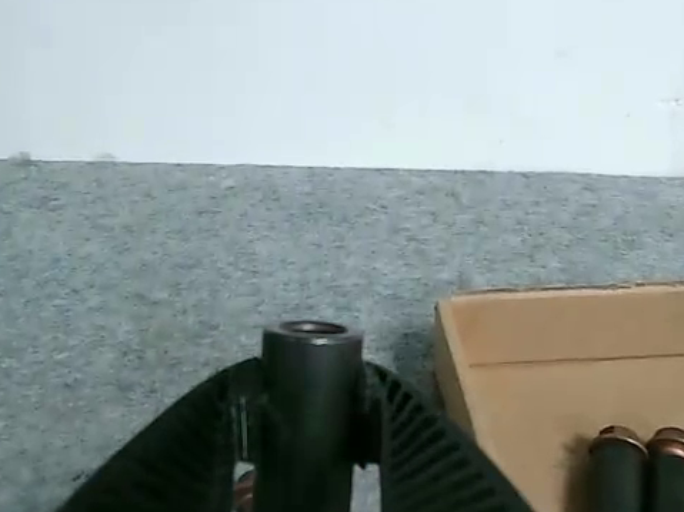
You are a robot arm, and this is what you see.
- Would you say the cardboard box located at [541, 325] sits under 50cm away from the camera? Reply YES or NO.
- YES
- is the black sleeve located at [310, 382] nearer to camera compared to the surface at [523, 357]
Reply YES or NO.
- YES
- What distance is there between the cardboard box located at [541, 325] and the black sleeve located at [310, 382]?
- approximately 186mm
